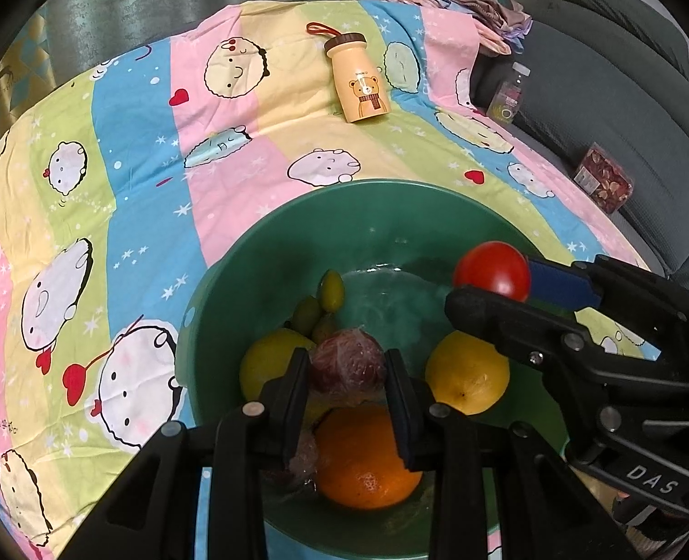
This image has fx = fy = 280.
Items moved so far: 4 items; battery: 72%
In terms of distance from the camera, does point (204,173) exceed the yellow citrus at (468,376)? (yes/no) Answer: Yes.
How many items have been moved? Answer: 4 items have been moved so far.
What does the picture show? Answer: Black robot grippers are at work over a green bowl of fruit on a colourful cartoon-print cloth.
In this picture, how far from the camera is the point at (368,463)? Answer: 110 mm.
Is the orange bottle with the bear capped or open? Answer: Capped.
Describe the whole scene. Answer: A green bowl holding several fruits sits on a pastel striped cloth with cartoon characters. Black gripper jaws reach over the bowl, and another black gripper on the right is by a round red item. Behind it are a bottle with a bear on it, a clear bottle, a small package and a dark grey padded surface.
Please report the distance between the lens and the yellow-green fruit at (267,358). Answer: 138 mm.
